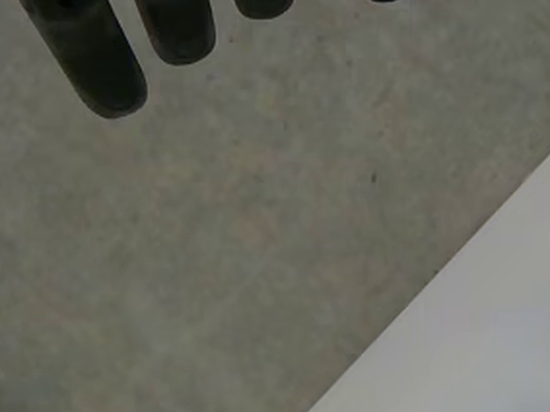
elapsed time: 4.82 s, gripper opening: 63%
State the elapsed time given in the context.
4.82 s
Along the viewing direction, how far away is the point at column 275, row 257? Reply in plain English.
In this image, the depth of the point at column 275, row 257 is roughly 25.8 inches.
Need depth of the surface at column 391, row 212 from the camera. Reply in plain English.
In this image, the depth of the surface at column 391, row 212 is roughly 25.9 inches.
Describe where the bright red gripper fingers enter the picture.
The gripper fingers are black or very dark, not red, and they come in from the top edge towards the left.
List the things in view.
Dark gripper fingers, mottled grey surface, plain white area
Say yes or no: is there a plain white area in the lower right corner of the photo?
Yes, a plain white area fills the lower right corner.
